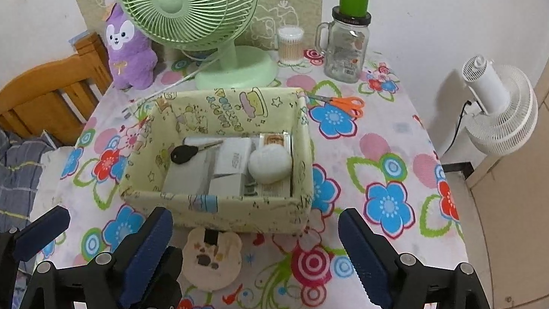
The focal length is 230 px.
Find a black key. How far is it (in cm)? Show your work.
Pixel: (185, 155)
Endpoints: (170, 158), (222, 141)
Span in the image = sqrt((222 - 170)^2 + (158 - 141)^2) = 55 px
Actual span: about 7.6 cm
Depth = focal length * actual span / span in the image = 230 * 7.6 / 55 = 31.8 cm
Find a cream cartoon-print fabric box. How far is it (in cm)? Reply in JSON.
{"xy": [242, 218], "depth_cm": 22.1}
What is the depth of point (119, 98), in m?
0.484
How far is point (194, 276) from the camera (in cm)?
23.9
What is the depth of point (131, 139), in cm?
39.6
